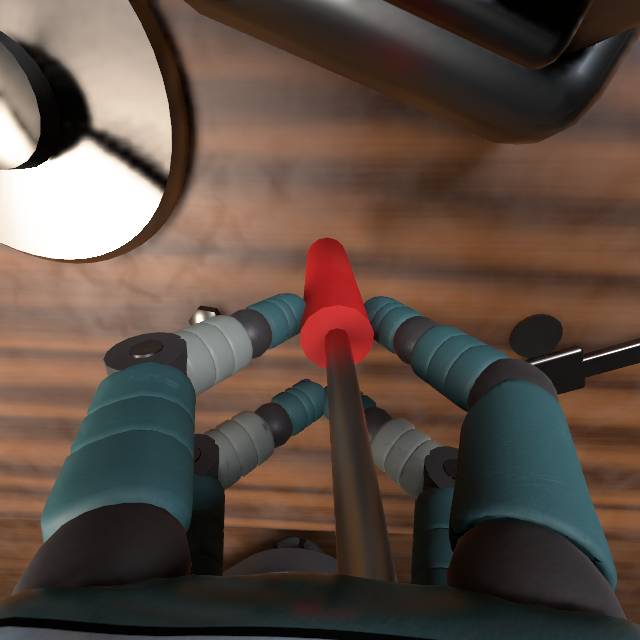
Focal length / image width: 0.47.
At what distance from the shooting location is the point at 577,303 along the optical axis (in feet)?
0.817

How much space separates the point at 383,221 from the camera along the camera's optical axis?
0.743 feet

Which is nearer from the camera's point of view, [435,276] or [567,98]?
[567,98]

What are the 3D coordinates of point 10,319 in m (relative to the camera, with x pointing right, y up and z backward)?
(-0.267, 0.000, -0.274)

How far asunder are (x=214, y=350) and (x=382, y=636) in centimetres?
6.7

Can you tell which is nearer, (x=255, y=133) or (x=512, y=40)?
(x=512, y=40)

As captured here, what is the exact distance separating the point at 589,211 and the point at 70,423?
491mm

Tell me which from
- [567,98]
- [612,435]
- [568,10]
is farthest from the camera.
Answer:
[612,435]

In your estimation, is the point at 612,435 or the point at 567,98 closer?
the point at 567,98

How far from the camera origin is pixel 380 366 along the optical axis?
0.925 ft

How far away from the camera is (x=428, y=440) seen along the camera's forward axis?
0.103m

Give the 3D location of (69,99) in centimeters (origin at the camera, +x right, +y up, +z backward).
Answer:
(-14.6, 12.9, -18.5)

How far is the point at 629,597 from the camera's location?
0.578 metres

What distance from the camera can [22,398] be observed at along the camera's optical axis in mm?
314

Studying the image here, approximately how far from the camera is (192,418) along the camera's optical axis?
0.220 ft

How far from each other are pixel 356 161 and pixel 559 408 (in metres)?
0.192

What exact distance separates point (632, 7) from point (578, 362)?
25.0 cm

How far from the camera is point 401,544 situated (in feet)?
1.739

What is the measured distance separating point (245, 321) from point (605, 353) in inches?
12.03

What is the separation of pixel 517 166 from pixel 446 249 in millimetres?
66

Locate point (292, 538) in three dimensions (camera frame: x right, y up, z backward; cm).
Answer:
(-4.5, -35.7, -51.9)

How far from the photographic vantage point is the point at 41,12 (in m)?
0.169

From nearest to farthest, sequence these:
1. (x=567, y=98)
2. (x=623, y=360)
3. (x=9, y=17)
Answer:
(x=567, y=98) < (x=9, y=17) < (x=623, y=360)
